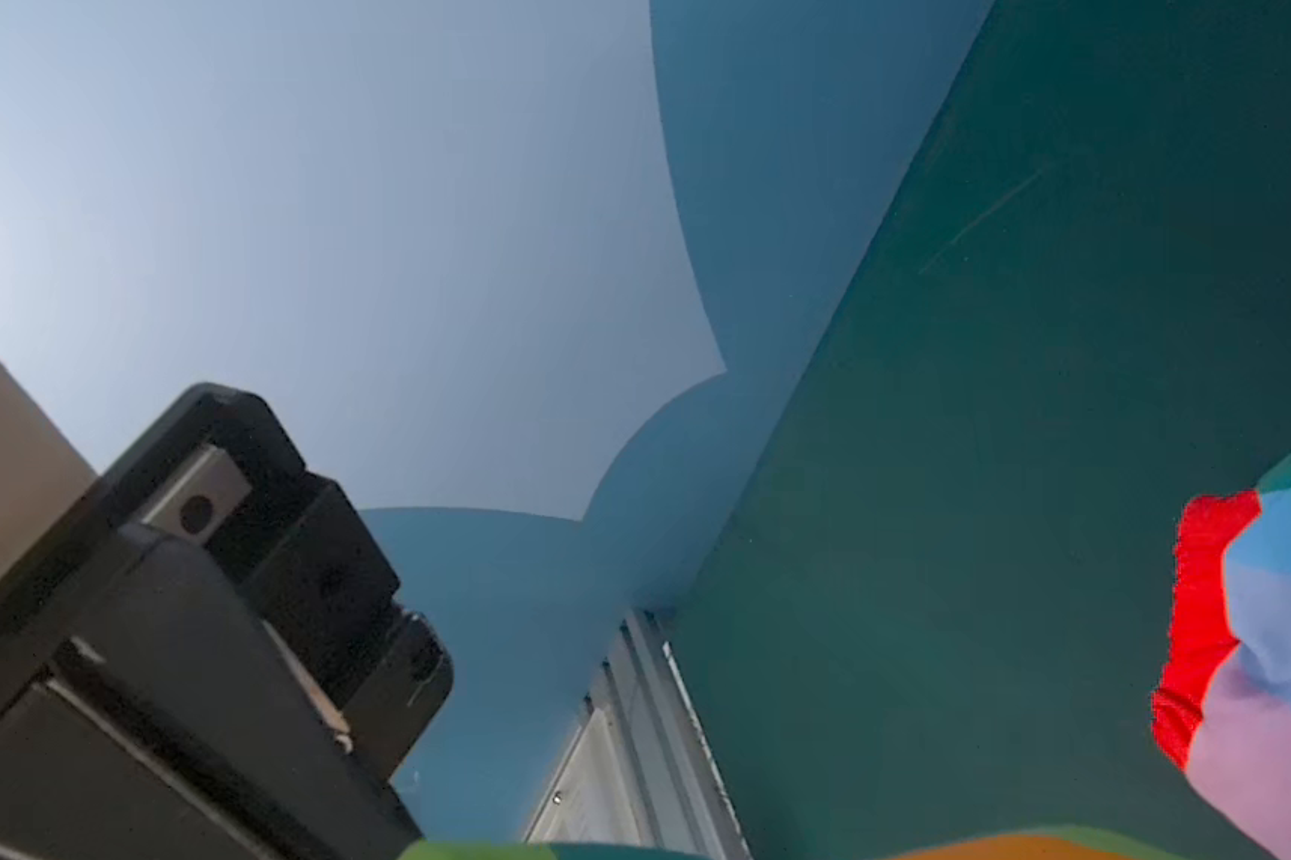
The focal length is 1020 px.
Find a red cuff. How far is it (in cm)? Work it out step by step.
Location: (1204, 619)
Edges: (1176, 765), (1223, 495)
Apparent size = sqrt((1223 - 1176)^2 + (765 - 495)^2) = 274 px
True size ≈ 6.9 cm
Distance from the camera = focal length * true size / apparent size = 1020 * 6.9 / 274 = 25.7 cm
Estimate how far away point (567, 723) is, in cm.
77.0
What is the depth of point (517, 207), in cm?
59.2
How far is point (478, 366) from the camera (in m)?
0.634
